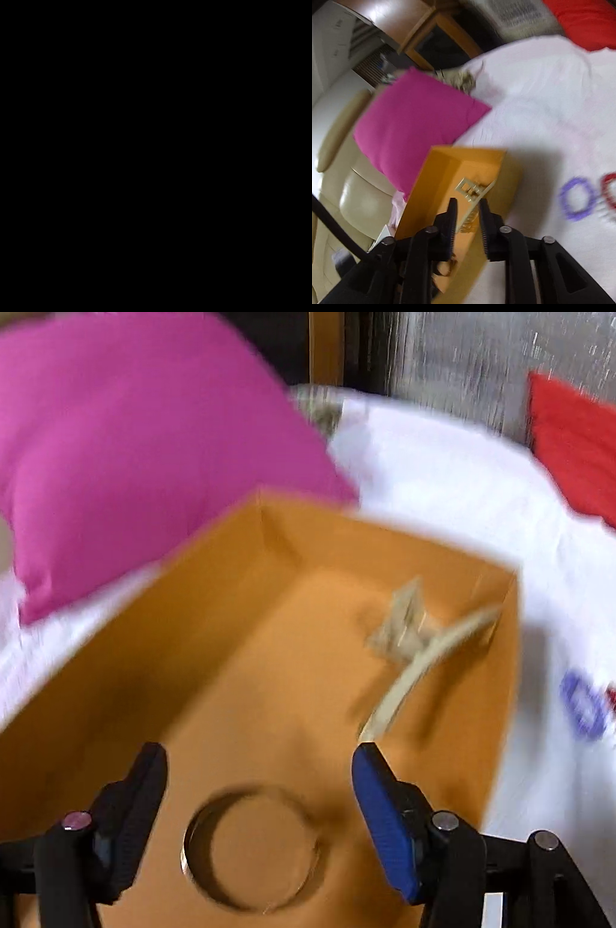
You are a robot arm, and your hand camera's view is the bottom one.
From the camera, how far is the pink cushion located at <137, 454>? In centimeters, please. approximately 25.2 cm
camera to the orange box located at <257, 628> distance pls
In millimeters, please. approximately 247 mm
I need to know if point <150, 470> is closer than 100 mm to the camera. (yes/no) no
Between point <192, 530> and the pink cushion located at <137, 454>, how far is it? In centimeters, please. approximately 8.4 cm
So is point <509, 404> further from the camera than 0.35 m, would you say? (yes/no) yes
